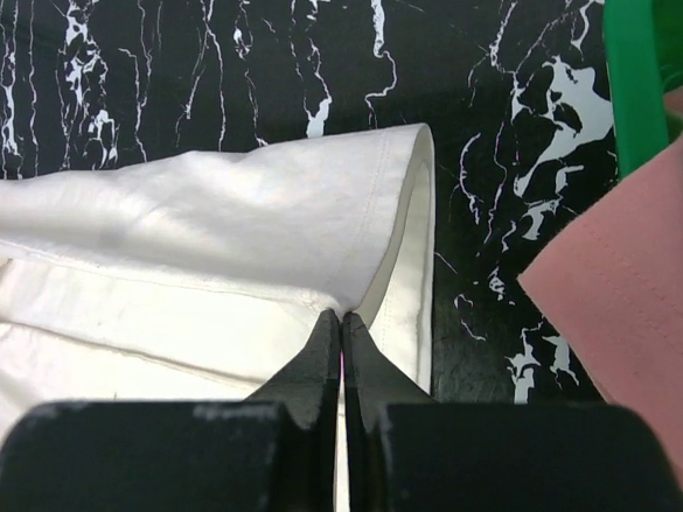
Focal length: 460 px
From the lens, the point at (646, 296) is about 12 centimetres away.
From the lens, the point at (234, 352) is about 27 centimetres away.
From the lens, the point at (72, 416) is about 3 centimetres away.
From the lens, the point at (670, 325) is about 11 centimetres away.
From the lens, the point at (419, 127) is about 19 centimetres away.
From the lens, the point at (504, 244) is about 20 centimetres away.
